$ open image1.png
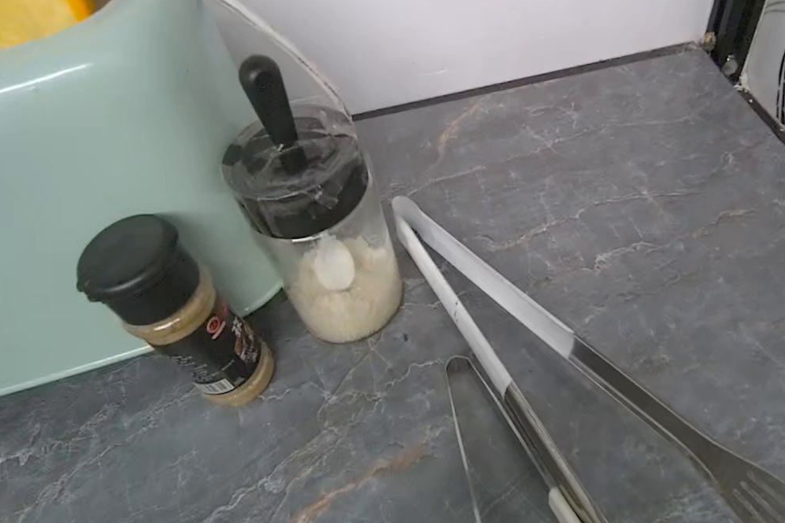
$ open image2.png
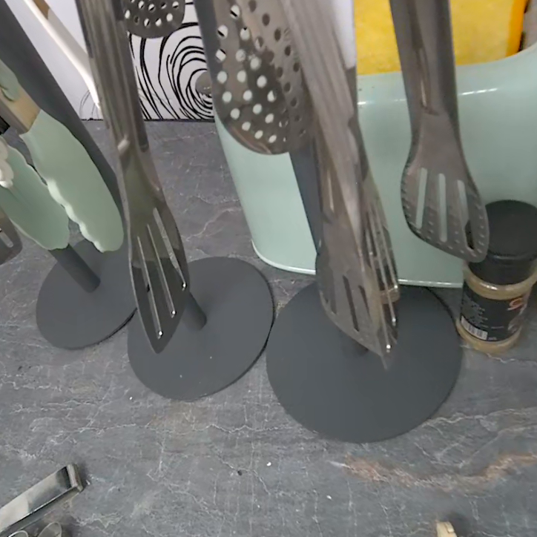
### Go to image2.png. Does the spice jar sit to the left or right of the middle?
right

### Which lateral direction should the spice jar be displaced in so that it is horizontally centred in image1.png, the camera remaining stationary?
right

